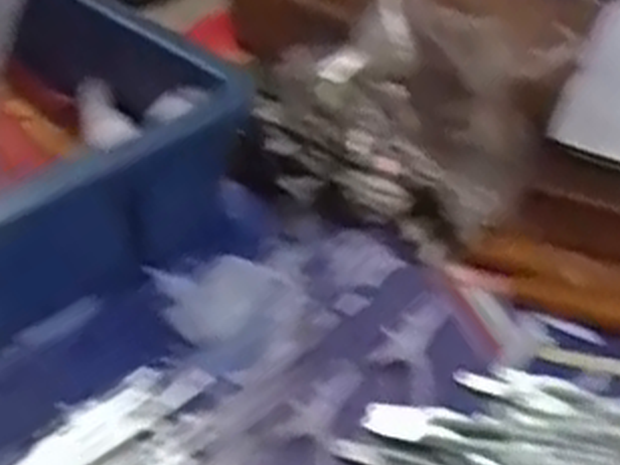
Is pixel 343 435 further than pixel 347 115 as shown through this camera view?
No

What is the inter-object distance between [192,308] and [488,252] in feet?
0.45

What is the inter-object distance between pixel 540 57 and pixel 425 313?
12.3 centimetres

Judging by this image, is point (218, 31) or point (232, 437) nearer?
point (232, 437)

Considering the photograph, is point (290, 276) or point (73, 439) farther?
point (290, 276)

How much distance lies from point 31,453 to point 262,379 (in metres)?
0.10

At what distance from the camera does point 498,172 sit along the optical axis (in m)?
0.52

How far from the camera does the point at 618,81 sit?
0.48 meters

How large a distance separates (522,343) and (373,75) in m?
0.15

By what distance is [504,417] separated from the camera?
440mm

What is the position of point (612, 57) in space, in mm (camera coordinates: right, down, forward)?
(133, -77, 487)

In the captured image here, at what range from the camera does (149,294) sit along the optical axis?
1.666 ft

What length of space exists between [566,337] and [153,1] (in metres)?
0.36

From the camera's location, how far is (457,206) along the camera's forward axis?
52.7 centimetres

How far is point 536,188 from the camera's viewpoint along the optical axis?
0.51 metres

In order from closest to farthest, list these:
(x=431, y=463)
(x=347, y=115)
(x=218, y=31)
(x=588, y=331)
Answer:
(x=431, y=463)
(x=588, y=331)
(x=347, y=115)
(x=218, y=31)

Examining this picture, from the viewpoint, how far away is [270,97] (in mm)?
549

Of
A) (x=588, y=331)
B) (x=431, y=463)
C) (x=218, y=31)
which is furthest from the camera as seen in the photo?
(x=218, y=31)

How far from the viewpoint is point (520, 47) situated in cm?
49.2

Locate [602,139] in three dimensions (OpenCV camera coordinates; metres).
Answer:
(0.127, -0.041, 0.483)

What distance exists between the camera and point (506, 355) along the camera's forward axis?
472mm

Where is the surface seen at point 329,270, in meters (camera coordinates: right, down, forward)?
(0.009, 0.018, 0.521)

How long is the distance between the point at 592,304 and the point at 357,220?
118 millimetres
